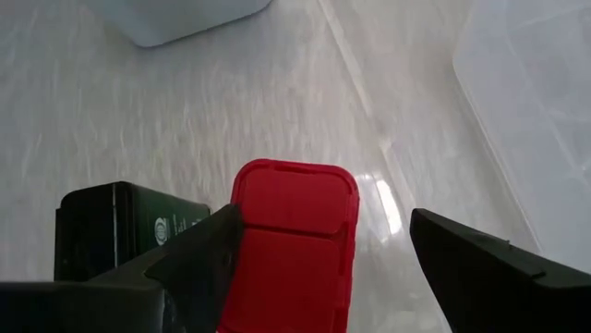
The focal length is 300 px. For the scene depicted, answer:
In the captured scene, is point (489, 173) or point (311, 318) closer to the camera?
point (311, 318)

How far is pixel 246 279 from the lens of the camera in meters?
0.10

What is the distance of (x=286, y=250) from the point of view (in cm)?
10.6

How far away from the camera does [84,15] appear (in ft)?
0.84

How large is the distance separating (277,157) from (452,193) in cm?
11.3

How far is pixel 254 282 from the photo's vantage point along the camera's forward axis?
0.10m

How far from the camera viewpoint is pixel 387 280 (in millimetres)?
175

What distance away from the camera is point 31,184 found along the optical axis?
0.22 metres

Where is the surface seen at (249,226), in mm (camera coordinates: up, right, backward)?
(-21, -18, -109)

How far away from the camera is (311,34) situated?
0.22 meters

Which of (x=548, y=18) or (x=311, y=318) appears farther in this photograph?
(x=548, y=18)

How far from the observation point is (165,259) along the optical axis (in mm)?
66

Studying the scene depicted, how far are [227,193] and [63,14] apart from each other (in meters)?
0.23

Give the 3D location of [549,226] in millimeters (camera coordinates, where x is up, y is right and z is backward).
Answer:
(-33, 145, -172)

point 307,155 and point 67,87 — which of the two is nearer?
point 307,155

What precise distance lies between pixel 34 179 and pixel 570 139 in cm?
36.6

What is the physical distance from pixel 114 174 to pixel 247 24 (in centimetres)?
15.0

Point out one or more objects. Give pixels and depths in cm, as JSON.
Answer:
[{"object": "dark tin", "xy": [120, 230], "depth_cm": 11.3}, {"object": "red spice tin", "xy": [295, 230], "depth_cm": 10.7}]
